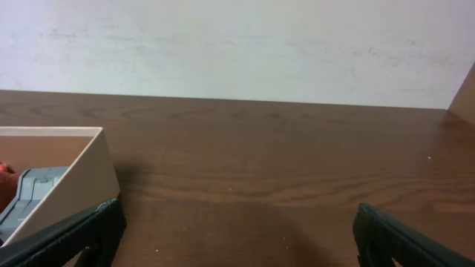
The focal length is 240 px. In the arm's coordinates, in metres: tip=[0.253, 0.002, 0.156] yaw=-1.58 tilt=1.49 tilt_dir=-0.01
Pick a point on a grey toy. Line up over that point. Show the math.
Grey toy: at (27, 194)
Going straight down, the gripper lands: below the image
Gap right in the image ≈ -0.200 m
Gap up in the image ≈ 0.102 m
Image right, in the arm's axes = (cos(yaw), sin(yaw)) = (cos(-1.58), sin(-1.58)) = (-0.009, -1.000)
Image up, in the arm's axes = (-sin(yaw), cos(yaw)) = (1.000, -0.009)
Move = gap right * image right + gap up * image up = -0.200 * (-0.009, -1.000) + 0.102 * (1.000, -0.009) = (0.104, 0.199) m
Goal = tip + move = (0.253, 0.002) + (0.104, 0.199) = (0.357, 0.201) m
Length of the move = sqrt(0.104^2 + 0.199^2) = 0.225 m
Lined up before moving (within 0.02 m)? 0.225 >= 0.02, so no
